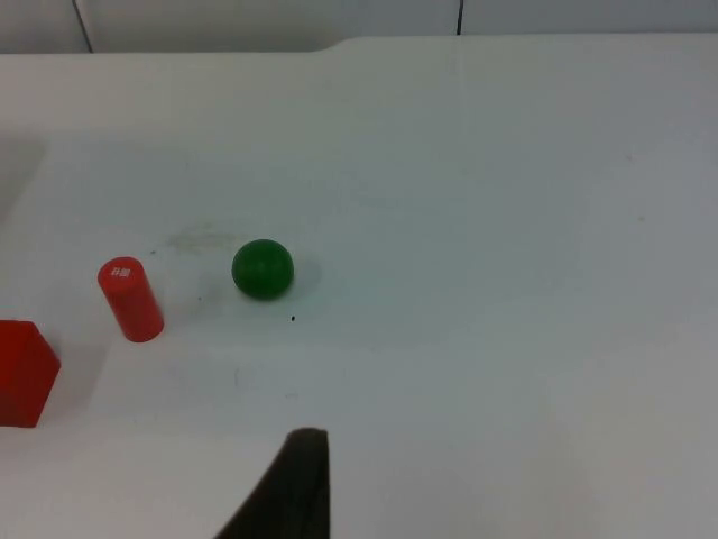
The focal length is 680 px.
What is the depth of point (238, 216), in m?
0.554
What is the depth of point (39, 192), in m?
0.573
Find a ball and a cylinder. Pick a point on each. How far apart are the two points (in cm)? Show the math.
Ball: at (264, 268), depth ≈ 47.3 cm
Cylinder: at (132, 299), depth ≈ 43.9 cm
Gap in the image plane ≈ 8.1 cm
Depth gap = 47.3 − 43.9 = 3.4 cm
Total distance = √(gap in the image plane² + depth gap²) = √(8.1² + 3.4²) = 8.8 cm
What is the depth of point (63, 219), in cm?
55.2
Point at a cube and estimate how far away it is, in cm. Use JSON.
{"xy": [22, 373], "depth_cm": 41.5}
